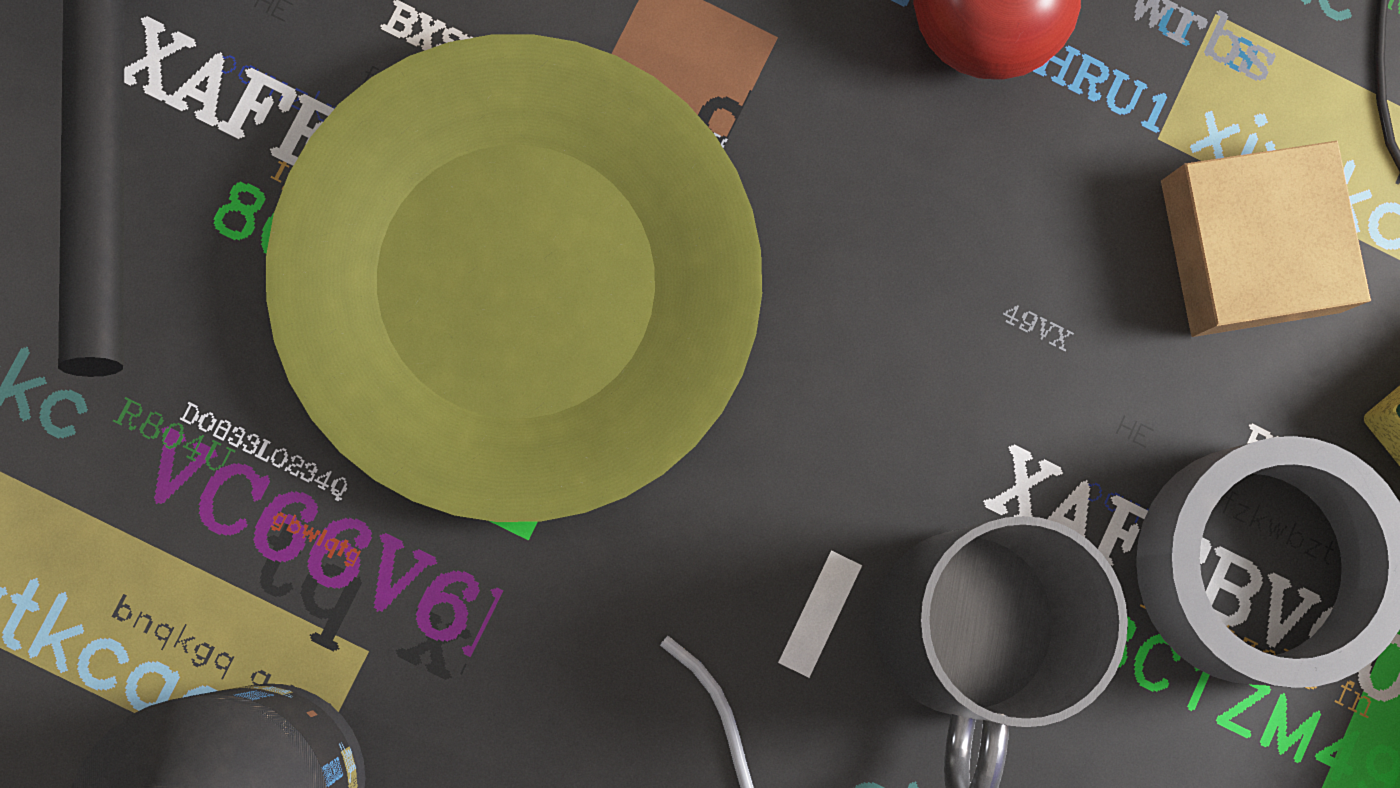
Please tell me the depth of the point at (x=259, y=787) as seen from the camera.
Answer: 61.1 cm.
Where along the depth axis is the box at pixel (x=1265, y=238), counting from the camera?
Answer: 84.1 cm.
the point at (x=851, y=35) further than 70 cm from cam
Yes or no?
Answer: Yes.
